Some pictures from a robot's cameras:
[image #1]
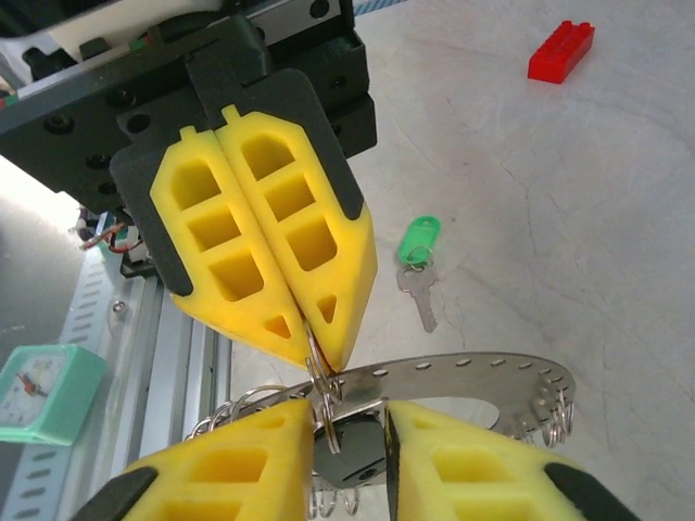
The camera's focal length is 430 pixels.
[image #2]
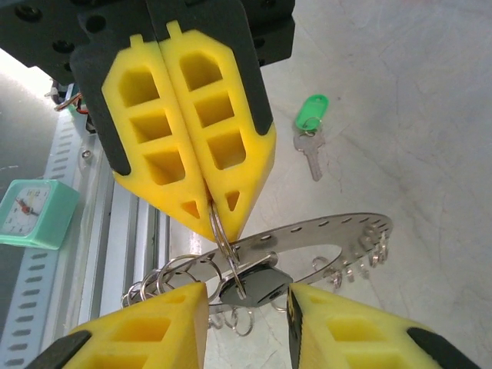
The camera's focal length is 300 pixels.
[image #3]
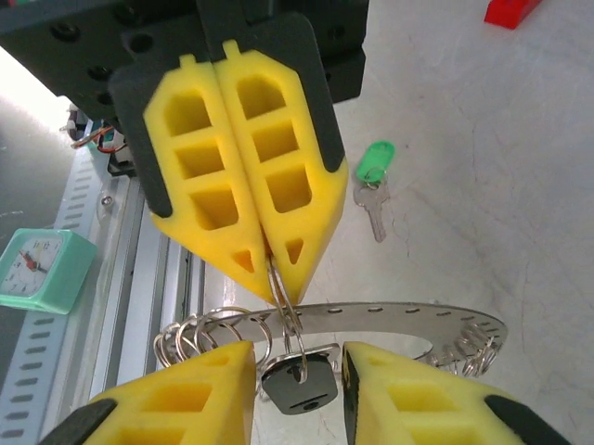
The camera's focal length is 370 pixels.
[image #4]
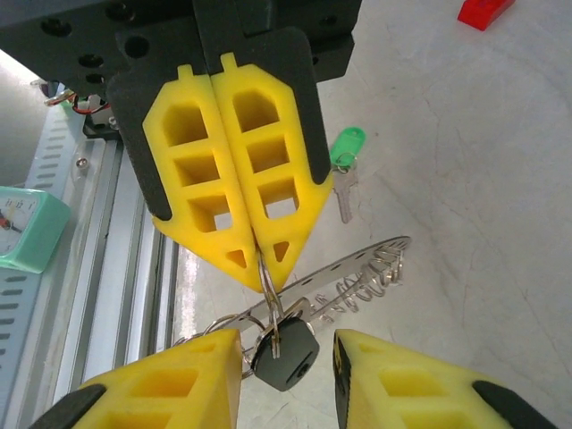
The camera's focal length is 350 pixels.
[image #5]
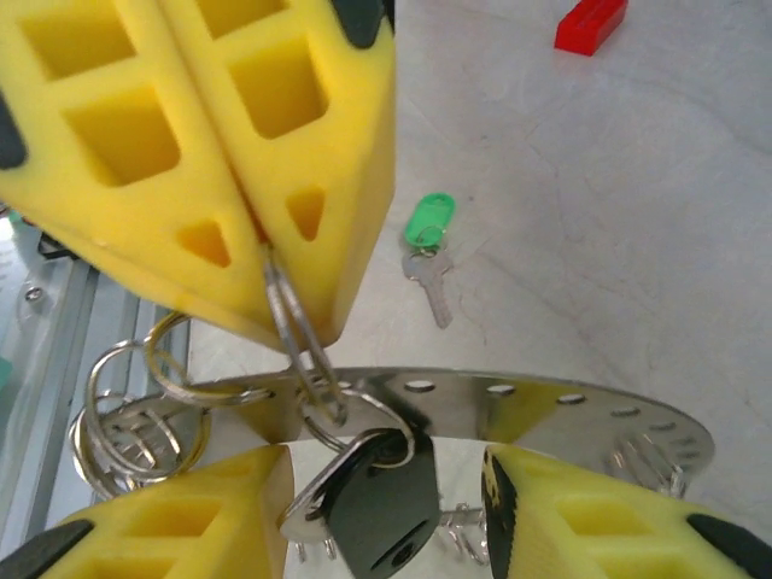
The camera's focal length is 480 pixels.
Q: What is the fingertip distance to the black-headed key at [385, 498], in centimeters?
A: 0.8 centimetres
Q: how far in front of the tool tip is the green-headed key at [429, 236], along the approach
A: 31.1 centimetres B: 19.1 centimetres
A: B
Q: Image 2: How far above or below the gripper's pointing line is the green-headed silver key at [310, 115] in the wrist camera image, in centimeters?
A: 0.5 centimetres up
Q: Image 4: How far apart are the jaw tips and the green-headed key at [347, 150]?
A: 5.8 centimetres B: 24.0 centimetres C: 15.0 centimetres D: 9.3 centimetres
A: B
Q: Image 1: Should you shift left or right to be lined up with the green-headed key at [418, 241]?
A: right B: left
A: A
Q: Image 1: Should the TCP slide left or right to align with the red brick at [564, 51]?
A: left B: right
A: B
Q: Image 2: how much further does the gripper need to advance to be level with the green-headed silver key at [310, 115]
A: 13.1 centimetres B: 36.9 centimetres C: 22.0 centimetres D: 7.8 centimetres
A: C
